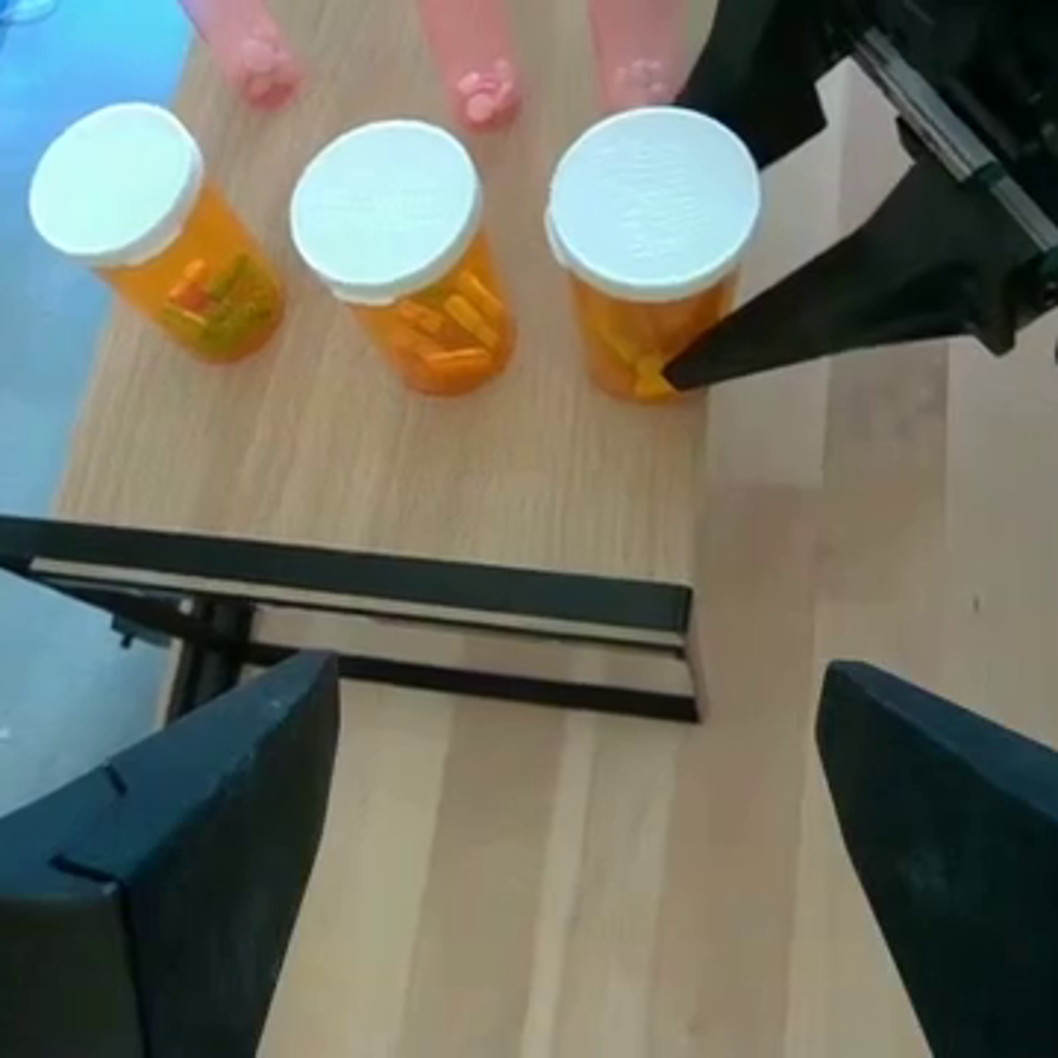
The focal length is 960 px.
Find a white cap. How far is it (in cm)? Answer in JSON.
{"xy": [386, 195], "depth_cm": 22.7}
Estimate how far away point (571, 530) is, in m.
0.261
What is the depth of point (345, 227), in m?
0.226
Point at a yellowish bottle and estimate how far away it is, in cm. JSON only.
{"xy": [130, 216], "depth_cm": 24.5}
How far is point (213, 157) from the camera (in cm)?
33.3
